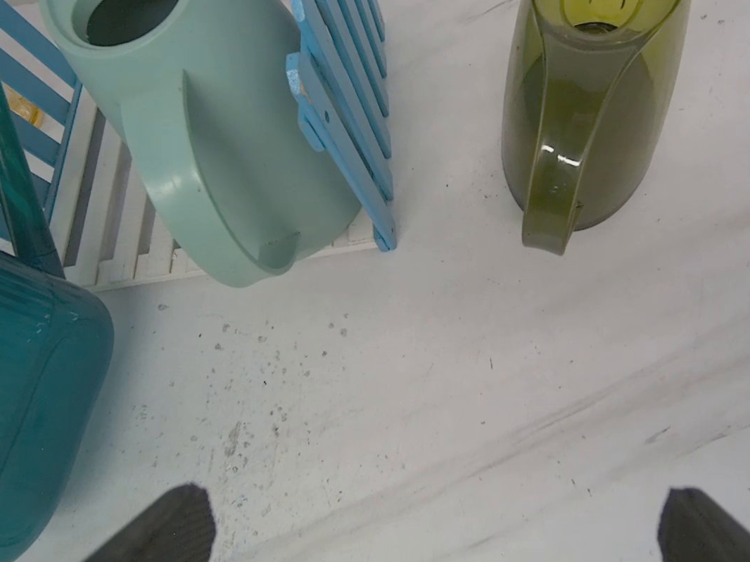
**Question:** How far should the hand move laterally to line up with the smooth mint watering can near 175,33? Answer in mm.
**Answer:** left by 114

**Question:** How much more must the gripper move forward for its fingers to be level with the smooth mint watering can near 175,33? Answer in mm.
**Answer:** 153

